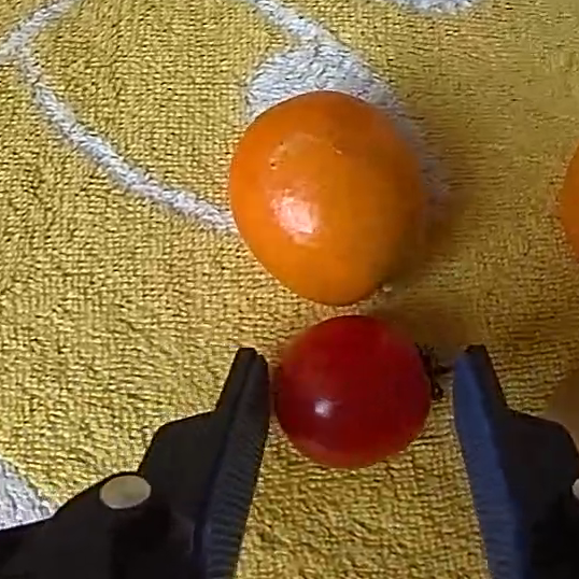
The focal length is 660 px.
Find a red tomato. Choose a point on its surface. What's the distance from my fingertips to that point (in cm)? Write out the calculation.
Where the fingertips would meet: pixel (358, 368), depth ≈ 13.1 cm
Red tomato: pixel (354, 392), depth ≈ 11.1 cm
Forward = object depth − fingertip depth = 11.1 − 13.1 = -2.0 cm
Right of the fingertips ≈ -0.1 cm
Down from the fingertips ≈ -0.1 cm
Straight-line distance = √(forward² + right² + down²) = √((-2.0)² + (-0.1)² + (-0.1)²) = 2.0 cm
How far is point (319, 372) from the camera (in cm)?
11.2
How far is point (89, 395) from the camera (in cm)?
12.1
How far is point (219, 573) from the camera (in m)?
0.07
